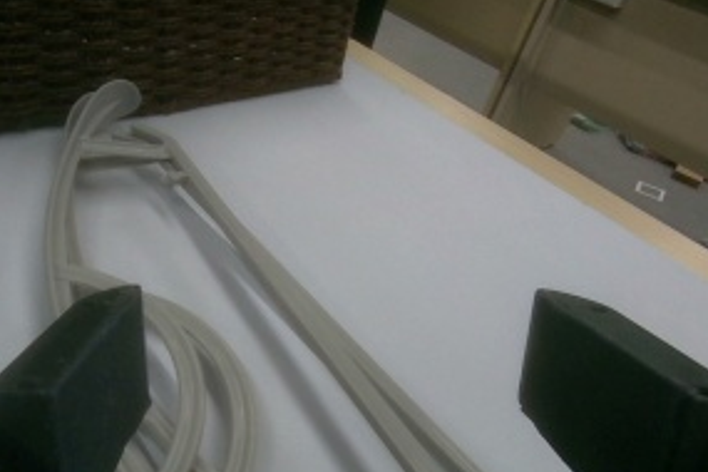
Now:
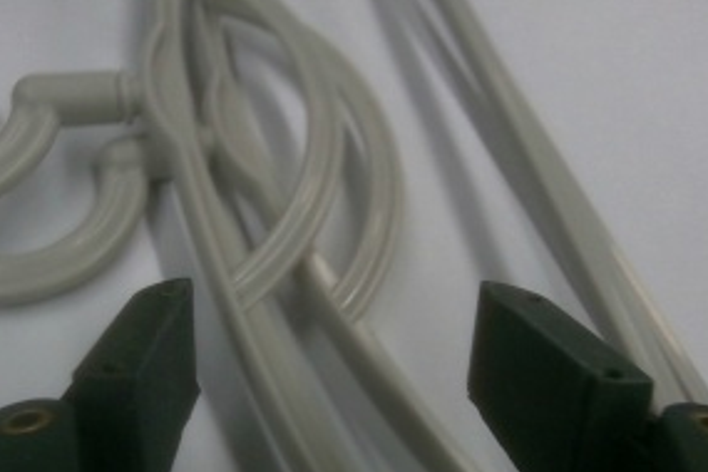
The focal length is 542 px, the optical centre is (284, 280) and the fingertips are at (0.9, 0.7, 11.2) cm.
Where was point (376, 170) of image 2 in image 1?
[225, 372]
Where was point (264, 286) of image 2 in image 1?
out of view
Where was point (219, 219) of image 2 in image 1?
[127, 455]
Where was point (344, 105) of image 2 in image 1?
[190, 337]
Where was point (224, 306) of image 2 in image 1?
out of view
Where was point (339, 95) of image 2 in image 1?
[185, 332]
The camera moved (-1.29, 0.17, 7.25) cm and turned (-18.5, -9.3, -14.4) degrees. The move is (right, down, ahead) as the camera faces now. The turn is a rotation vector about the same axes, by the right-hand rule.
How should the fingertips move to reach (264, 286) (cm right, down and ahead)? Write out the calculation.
In image 1: out of view, so can't triangulate
Estimated depth ~ 13.3 cm
Right of the camera = (x - centre x) * depth / focal length = (264 - 284) * 13.3 / 542 = -0.5 cm
Down from the camera = (y - centre y) * depth / focal length = (286 - 280) * 13.3 / 542 = 0.1 cm
Offset = (right, down, depth) - fingertips = (-0.5, 0.1, 13.3) - (0.9, 0.7, 11.2) = (-1.4, -0.6, 2.1) cm
Between the fingers? no
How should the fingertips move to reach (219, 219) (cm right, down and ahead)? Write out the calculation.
In image 1: (127, 455)
Lens distortion: small
With the camera's turn undone = (127, 455) rotated by (18.5, 9.3, 14.4) degrees = (208, 243)
Shift in y = 243 - 219 = 24 px
Pixels from centre = 243 - 280 = -37 px
Depth = (focal length * move down - pixels from centre * move ahead) / shift = (542 * 0.17 - (-37) * 7.25) / 24 = (92.14 - (-268.25)) / 24 = 360.39 / 24 = 15.0 cm
Right of the camera = (x - centre x) * depth / focal length = (219 - 284) * 15.0 / 542 = -1.8 cm
Down from the camera = (y - centre y) * depth / focal length = (219 - 280) * 15.0 / 542 = -1.7 cm
Offset = (right, down, depth) - fingertips = (-1.8, -1.7, 15.0) - (0.9, 0.7, 11.2) = (-2.7, -2.4, 3.8) cm
Between the fingers? no
